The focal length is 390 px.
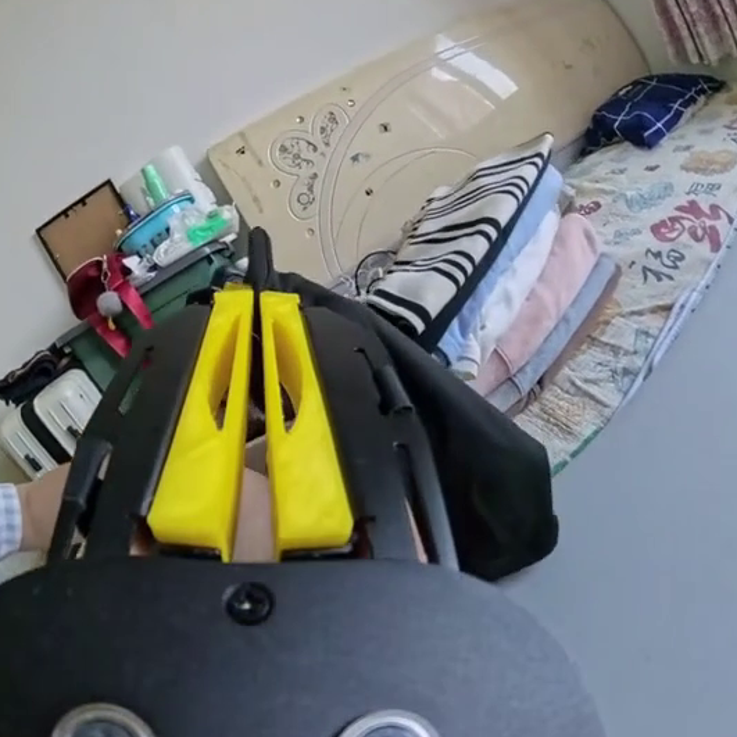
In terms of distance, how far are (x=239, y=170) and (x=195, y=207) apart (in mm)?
375

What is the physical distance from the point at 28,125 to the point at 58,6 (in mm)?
712

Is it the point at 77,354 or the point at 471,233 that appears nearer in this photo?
the point at 471,233

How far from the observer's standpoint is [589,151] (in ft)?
5.822

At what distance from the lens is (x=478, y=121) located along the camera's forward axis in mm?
1712

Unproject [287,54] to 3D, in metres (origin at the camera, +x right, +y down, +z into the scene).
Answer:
(-0.297, -1.499, 1.462)

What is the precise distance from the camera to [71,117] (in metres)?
1.252

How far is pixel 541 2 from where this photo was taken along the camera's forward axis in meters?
1.659

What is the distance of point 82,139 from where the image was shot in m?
1.316

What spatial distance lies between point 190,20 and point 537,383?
2.110m

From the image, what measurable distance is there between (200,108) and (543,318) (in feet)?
5.617

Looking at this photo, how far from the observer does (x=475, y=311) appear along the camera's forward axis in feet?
2.251

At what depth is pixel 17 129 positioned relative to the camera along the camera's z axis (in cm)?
116.4

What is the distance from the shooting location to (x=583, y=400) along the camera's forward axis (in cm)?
76.1

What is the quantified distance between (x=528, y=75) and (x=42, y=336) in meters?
3.071

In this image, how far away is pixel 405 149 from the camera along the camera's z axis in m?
1.668

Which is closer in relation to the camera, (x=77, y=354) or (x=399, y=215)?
(x=77, y=354)

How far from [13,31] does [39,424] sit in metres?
2.114

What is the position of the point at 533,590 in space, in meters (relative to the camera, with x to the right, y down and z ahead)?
(0.246, 0.308, 0.497)

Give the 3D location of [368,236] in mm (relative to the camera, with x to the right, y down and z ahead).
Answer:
(16, -597, 1735)
